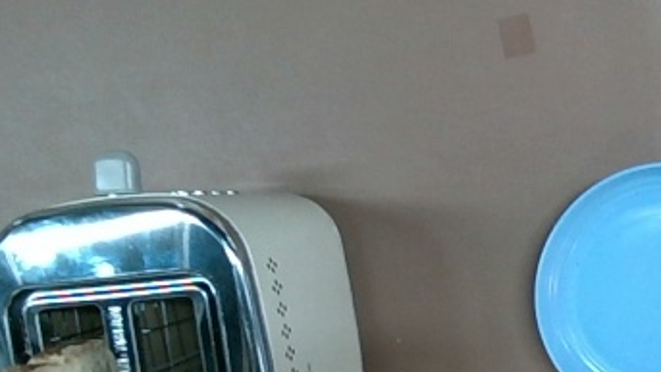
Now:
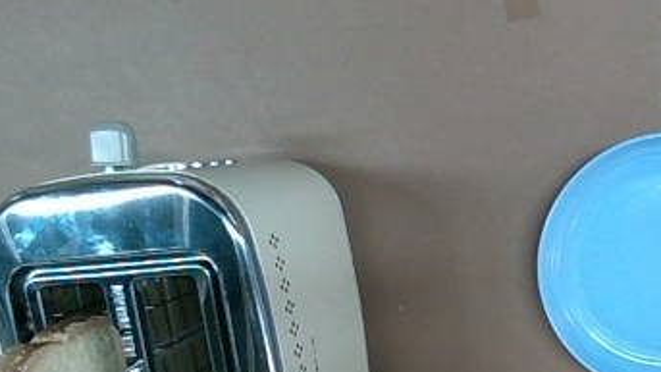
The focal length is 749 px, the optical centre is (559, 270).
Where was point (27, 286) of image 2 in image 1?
[26, 309]
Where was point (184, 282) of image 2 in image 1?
[182, 307]
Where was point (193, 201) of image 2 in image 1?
[194, 224]
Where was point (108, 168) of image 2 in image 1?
[111, 194]
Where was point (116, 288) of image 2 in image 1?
[114, 310]
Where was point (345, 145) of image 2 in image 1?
[345, 178]
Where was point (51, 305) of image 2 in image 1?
[48, 329]
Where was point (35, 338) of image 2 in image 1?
[31, 360]
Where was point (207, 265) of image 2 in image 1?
[204, 286]
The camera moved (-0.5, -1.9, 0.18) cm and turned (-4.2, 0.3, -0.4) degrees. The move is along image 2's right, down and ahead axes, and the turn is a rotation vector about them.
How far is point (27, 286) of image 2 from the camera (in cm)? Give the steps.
Same point in image 1: (26, 309)
Lens distortion: small
With the camera's turn undone = (26, 309) rotated by (4.2, -0.3, 0.4) degrees = (21, 250)
Disparity in y = 250 - 286 = -36 px
Pixels from centre = 250 - 270 = -20 px
Depth = (focal length · move down - pixels from centre · move ahead) / disparity = (749 · (-1.9) - (-20) · 0.18) / (-36) = (-1423.1 - (-3.6)) / (-36) = -1419.5 / (-36) = 39.4 cm
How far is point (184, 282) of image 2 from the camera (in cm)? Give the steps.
Same point in image 1: (182, 307)
Lens distortion: small
With the camera's turn undone = (182, 307) rotated by (4.2, -0.3, 0.4) degrees = (177, 249)
Disparity in y = 249 - 282 = -33 px
Pixels from centre = 249 - 270 = -21 px
Depth = (focal length · move down - pixels from centre · move ahead) / disparity = (749 · (-1.9) - (-21) · 0.18) / (-33) = (-1423.1 - (-3.78)) / (-33) = -1419.32 / (-33) = 43.0 cm
